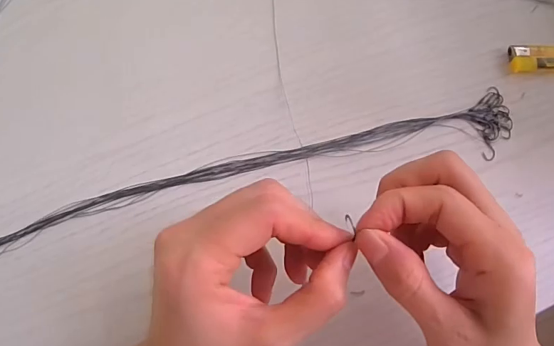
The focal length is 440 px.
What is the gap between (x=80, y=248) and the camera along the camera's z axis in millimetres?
268

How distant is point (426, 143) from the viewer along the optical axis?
262 mm

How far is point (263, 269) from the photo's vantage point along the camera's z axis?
8.55 inches

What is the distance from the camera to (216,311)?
0.543 ft

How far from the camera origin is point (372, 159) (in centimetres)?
26.3

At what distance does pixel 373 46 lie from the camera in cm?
28.3

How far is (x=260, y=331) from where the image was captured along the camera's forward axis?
0.169 meters

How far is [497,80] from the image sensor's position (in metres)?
0.268

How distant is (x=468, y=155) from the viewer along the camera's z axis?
0.846 ft
